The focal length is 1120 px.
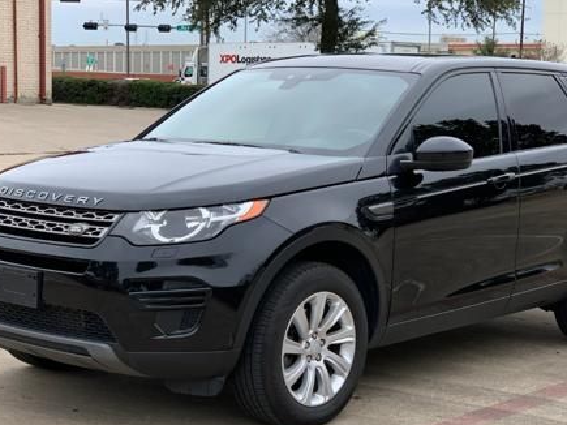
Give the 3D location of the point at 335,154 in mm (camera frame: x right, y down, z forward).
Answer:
(258, -286, 5531)

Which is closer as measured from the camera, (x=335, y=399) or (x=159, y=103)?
(x=335, y=399)

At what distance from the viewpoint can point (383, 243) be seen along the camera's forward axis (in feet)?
17.8

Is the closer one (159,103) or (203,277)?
(203,277)

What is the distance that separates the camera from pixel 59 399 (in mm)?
5684

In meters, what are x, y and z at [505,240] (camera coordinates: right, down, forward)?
(1.23, 0.16, 6.20)

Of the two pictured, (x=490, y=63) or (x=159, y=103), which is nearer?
(x=490, y=63)

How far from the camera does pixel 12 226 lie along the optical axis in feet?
16.7

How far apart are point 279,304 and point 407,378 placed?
153cm

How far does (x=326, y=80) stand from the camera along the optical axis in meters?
6.20

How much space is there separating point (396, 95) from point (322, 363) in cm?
153

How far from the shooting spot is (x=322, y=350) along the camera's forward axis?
5.18m

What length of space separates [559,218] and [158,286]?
2.88 metres

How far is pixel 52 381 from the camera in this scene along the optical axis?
6.01m

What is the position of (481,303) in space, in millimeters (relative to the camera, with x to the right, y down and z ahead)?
(1089, 498, 6120)

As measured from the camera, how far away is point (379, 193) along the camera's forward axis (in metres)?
5.45

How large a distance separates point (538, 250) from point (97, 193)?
2.80m

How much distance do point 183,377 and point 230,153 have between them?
1222mm

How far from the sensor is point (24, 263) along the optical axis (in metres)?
4.99

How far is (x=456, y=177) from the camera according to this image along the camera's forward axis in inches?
232

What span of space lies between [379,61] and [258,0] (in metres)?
30.7

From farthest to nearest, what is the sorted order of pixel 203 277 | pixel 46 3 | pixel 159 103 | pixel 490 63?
pixel 159 103 > pixel 46 3 > pixel 490 63 > pixel 203 277

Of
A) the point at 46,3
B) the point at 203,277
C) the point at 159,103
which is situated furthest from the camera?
the point at 159,103
